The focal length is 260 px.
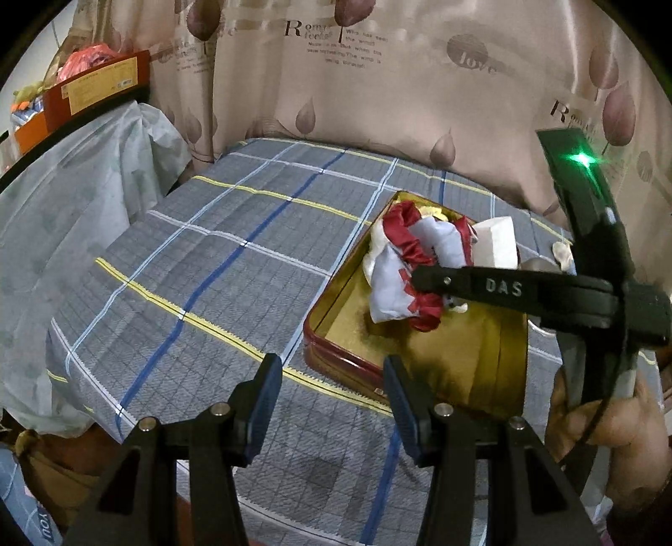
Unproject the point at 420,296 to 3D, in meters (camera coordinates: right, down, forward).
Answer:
(0.069, 0.005, 0.192)

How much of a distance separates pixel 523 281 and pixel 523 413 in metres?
0.184

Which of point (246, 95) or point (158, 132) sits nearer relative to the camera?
point (246, 95)

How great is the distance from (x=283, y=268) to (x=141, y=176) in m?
0.671

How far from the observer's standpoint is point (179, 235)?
11.06 inches

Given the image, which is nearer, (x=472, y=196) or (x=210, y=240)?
(x=210, y=240)

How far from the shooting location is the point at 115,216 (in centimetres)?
50.9

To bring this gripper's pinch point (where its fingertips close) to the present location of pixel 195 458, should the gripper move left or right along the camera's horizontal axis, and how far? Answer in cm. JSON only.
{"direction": "left", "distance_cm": 3.6}

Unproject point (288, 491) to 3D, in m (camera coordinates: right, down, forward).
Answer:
(-0.029, 0.136, 0.133)

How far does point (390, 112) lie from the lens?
40.0 centimetres

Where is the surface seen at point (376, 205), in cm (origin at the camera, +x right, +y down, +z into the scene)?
(6.6, -12.1, 35.3)

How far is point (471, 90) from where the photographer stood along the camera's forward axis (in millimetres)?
311

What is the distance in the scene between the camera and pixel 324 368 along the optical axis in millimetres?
185

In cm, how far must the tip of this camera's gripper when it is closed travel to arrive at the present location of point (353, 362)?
3.6

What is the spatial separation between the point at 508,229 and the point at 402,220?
13.8 cm

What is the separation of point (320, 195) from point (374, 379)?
0.922ft

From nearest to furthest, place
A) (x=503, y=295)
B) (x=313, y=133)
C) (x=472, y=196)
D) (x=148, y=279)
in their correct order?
1. (x=503, y=295)
2. (x=148, y=279)
3. (x=472, y=196)
4. (x=313, y=133)

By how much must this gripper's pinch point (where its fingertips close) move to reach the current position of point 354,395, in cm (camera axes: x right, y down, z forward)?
(1.8, 4.6, 5.5)

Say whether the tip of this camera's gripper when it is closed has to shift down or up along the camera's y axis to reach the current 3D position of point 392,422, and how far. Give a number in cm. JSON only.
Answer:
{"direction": "down", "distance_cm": 6.5}

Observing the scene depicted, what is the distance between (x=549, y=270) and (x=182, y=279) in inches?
17.67

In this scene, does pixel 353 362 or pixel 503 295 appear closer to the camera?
pixel 503 295

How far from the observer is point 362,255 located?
246 mm

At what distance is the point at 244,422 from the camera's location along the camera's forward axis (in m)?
0.070

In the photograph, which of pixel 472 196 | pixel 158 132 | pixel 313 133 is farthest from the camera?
pixel 158 132

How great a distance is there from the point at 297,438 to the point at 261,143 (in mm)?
551

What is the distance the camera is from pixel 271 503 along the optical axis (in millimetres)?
125

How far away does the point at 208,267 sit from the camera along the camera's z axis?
251 mm
